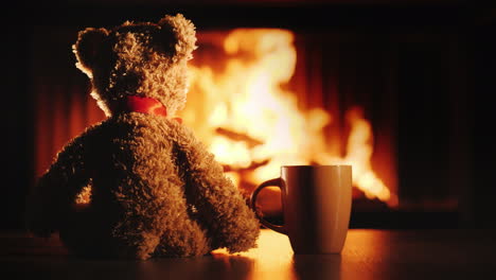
the red ribbon at column 143, row 106 z distance from camera - 985 millimeters
point-to-point distance the teddy bear at column 139, row 158–the red ribbon at column 143, row 106 - 79 millimeters
spatial distance pixel column 102, row 58 to the white mug at column 313, row 207 - 308 millimeters
the white mug at column 313, row 207 distance from viewpoint - 935 millimeters
camera range to the teddy bear at column 139, row 158 - 933 millimeters
depth to pixel column 136, row 180 - 926 millimeters
